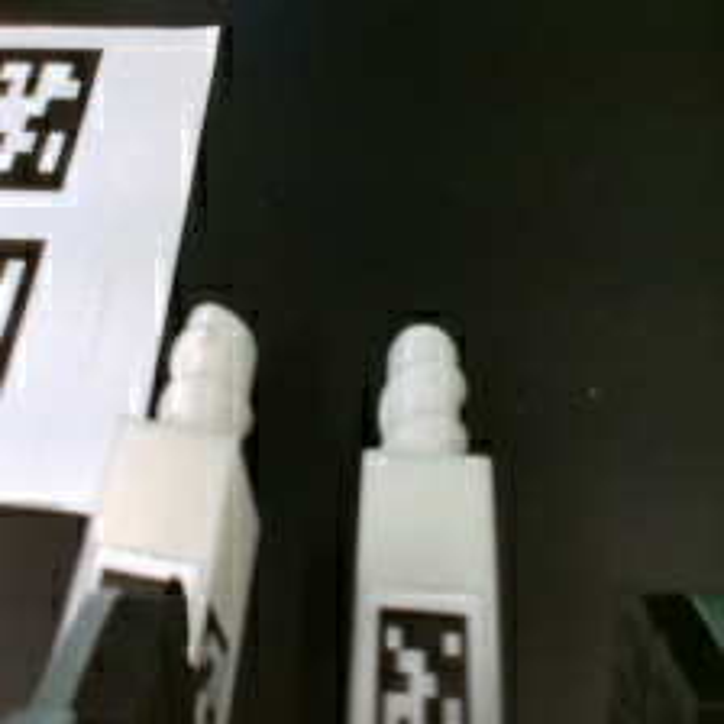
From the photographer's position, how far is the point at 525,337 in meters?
0.168

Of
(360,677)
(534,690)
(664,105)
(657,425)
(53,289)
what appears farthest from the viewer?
(664,105)

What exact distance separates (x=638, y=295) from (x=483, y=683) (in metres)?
0.107

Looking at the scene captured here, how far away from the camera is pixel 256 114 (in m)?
0.205

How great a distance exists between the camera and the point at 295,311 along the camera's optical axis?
173 mm

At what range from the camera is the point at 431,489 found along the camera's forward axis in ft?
0.391

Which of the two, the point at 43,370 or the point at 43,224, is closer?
the point at 43,370

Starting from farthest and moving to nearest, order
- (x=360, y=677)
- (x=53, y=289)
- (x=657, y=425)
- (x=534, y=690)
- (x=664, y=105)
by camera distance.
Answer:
1. (x=664, y=105)
2. (x=53, y=289)
3. (x=657, y=425)
4. (x=534, y=690)
5. (x=360, y=677)

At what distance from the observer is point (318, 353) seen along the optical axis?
16.8 cm

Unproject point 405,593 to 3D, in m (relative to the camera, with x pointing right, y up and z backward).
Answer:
(0.008, -0.029, -0.112)

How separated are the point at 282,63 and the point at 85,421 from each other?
0.363 feet

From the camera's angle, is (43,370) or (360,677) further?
(43,370)

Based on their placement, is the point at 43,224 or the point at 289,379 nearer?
the point at 289,379

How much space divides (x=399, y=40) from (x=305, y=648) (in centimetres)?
14.8

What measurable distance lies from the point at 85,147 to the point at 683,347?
0.220 meters

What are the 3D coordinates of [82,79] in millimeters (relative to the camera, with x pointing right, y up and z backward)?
(-119, 65, -215)

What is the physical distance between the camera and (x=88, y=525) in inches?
5.91

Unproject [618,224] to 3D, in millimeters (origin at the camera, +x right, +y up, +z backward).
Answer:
(90, 26, -182)

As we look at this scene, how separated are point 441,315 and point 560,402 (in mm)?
41

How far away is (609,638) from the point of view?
137 millimetres

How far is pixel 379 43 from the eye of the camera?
218 mm

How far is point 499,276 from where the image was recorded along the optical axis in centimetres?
17.6

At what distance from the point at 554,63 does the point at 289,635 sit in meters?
0.165
